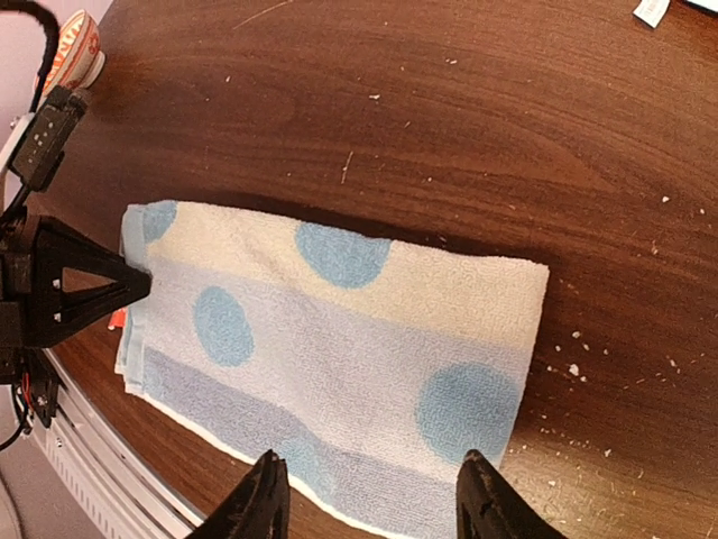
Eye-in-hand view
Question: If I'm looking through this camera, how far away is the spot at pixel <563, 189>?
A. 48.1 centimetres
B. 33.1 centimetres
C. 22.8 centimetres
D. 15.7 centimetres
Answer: D. 15.7 centimetres

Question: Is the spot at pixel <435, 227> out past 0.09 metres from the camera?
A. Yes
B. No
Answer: A. Yes

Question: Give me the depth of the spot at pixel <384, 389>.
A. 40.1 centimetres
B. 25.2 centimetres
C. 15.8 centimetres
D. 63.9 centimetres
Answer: C. 15.8 centimetres

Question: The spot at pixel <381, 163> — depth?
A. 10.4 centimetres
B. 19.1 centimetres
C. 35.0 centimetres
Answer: B. 19.1 centimetres

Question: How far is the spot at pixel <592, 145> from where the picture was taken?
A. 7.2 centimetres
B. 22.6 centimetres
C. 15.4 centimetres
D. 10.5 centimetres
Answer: C. 15.4 centimetres

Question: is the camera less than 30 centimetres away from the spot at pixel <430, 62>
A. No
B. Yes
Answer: B. Yes

